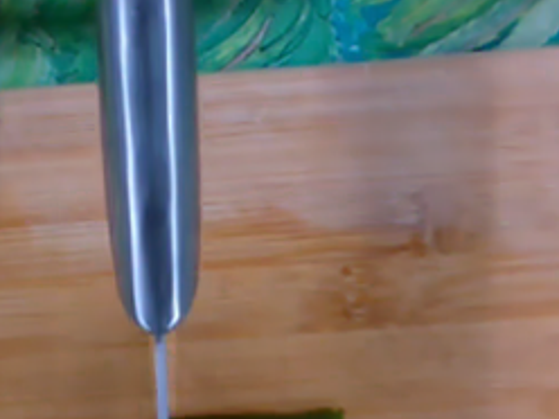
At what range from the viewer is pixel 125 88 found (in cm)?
15.1

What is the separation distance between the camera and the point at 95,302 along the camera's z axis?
0.971 feet

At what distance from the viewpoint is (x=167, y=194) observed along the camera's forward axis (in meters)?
0.155

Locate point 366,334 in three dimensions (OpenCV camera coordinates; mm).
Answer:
(25, 37, 302)

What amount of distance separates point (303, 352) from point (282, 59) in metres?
0.090

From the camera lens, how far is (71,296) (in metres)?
0.295

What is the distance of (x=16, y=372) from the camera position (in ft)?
0.964

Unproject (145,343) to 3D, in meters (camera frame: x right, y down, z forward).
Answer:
(-0.039, 0.039, 0.296)

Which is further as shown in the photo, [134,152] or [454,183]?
[454,183]

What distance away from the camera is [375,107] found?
30.3 cm

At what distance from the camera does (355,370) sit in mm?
301

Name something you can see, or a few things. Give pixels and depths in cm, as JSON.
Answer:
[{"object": "board", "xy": [528, 287], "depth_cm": 30.5}, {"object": "steel handle", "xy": [147, 59], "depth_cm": 15.0}]

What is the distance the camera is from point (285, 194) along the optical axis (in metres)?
0.301

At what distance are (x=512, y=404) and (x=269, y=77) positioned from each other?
0.119 meters

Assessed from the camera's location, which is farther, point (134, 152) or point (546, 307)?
point (546, 307)

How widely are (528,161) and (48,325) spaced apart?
0.148 meters

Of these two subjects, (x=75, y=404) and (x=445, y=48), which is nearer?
(x=75, y=404)

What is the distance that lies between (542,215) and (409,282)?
0.043 metres
